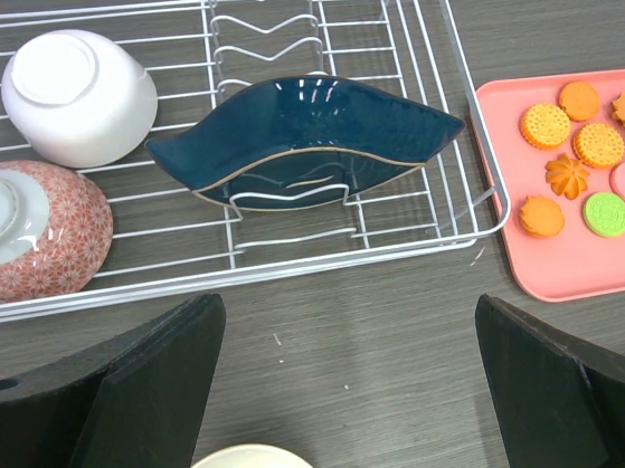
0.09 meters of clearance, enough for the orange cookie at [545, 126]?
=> Yes
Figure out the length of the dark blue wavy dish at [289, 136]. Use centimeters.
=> 18.4
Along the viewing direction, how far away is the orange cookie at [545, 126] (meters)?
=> 0.416
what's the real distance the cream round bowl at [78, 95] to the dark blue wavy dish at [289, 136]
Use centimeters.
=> 17.4
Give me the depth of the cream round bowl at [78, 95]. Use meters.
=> 0.309
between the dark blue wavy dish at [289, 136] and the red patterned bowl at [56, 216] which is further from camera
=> red patterned bowl
